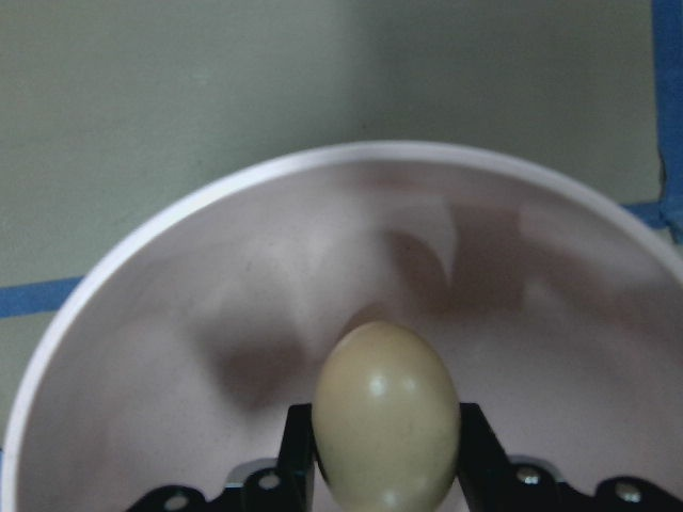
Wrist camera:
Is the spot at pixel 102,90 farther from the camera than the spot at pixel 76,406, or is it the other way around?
The spot at pixel 102,90.
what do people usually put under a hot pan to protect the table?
A trivet
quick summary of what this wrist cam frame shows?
A black gripper holds a smooth, pale tan egg-shaped object over a large, round, whitish container on a greenish-grey surface marked with blue tape.
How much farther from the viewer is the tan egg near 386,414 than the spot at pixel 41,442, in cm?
3.0 centimeters.
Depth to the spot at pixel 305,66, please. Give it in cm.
15.1 centimeters.
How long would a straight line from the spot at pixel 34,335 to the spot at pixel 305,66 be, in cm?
12.3 centimeters.
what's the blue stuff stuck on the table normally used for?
Masking or marking off areas
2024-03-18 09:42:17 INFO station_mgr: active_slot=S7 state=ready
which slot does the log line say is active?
The active slot is S7.
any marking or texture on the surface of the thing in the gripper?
It looks smooth and plain, with a few shiny highlights from the lights.
